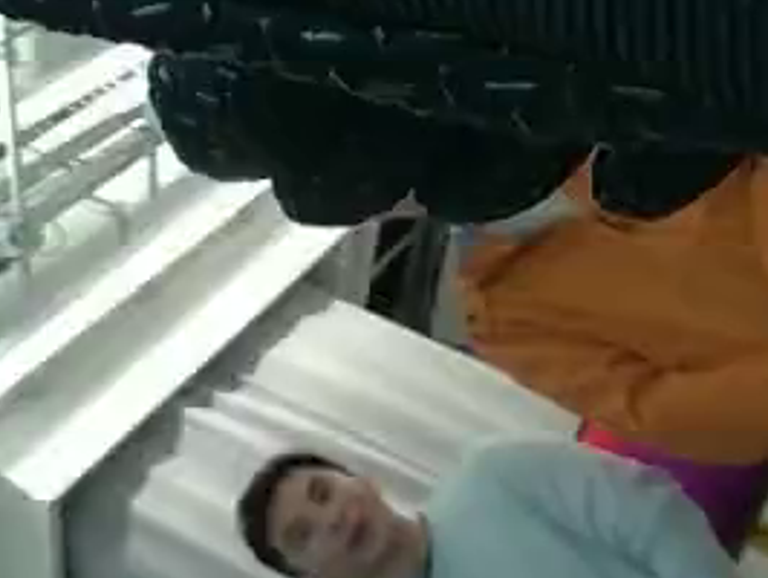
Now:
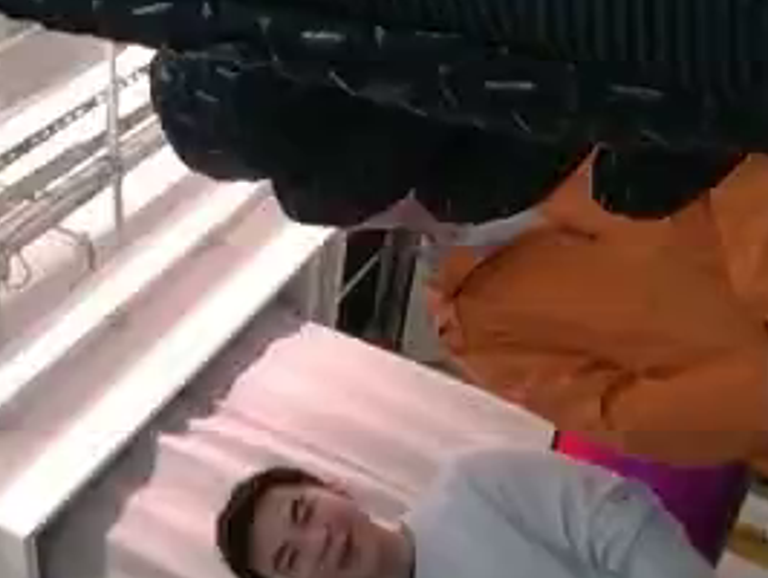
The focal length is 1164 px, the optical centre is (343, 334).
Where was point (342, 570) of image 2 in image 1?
[356, 553]
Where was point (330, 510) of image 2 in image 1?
[347, 495]
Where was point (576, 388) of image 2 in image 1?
[602, 380]
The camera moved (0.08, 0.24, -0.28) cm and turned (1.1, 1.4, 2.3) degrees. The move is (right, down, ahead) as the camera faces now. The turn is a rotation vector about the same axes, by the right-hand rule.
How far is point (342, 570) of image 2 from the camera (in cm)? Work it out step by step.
Match in image 1: (356, 553)
Lens distortion: small
Corrected for the turn = (356, 553) rotated by (-1.1, -1.4, -2.3) degrees = (337, 576)
Disparity in y = 576 - 570 = 6 px, too small to triangulate
Depth ≈ 131.5 cm
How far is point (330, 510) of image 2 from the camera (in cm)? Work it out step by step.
Match in image 1: (347, 495)
Lens distortion: small
Corrected for the turn = (347, 495) rotated by (-1.1, -1.4, -2.3) degrees = (325, 518)
Disparity in y = 518 - 510 = 8 px, too small to triangulate
Depth ≈ 133.8 cm
